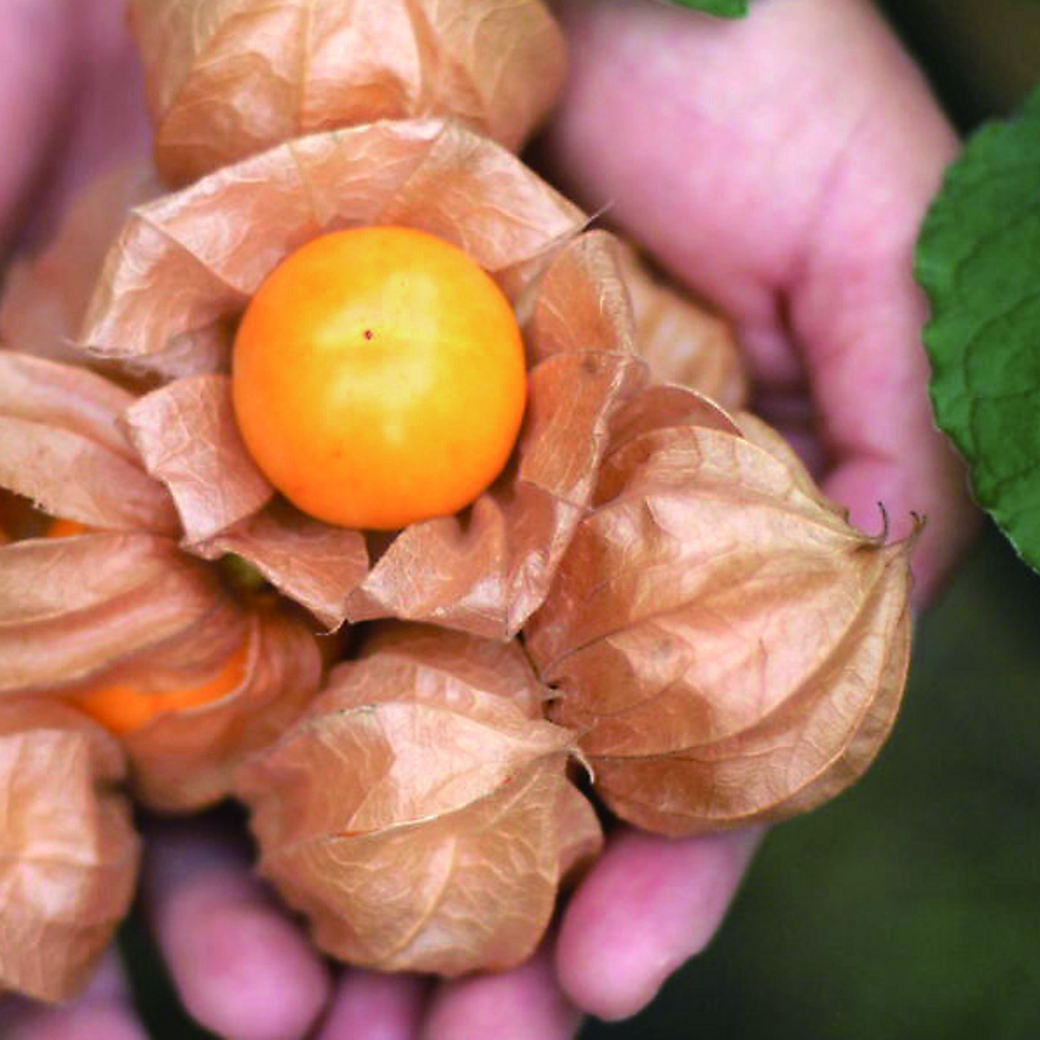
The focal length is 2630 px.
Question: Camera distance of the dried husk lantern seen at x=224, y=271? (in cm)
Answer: About 18.5 cm.

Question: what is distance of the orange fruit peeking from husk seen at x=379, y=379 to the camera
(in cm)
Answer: About 17.4 cm.

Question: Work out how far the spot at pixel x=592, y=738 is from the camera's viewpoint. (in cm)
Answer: About 18.0 cm.

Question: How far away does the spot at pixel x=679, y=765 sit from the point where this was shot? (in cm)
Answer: About 17.8 cm.

